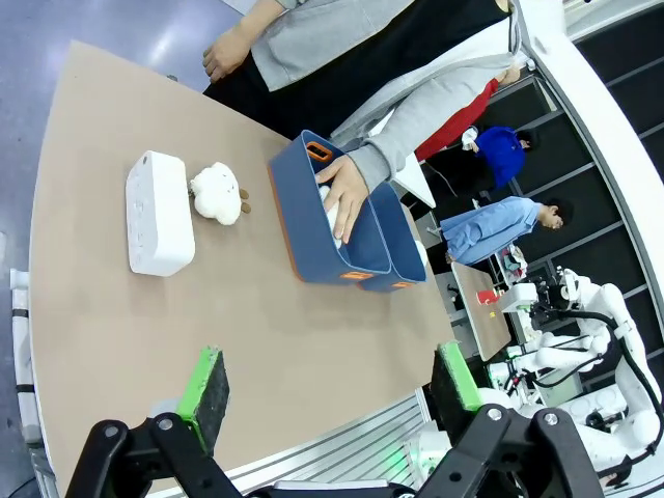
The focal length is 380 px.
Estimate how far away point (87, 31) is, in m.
1.35
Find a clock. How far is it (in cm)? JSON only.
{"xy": [159, 213], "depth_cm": 35.8}
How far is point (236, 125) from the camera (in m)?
0.66
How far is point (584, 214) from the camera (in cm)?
410.6
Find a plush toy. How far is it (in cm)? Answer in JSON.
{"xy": [217, 193], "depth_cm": 48.6}
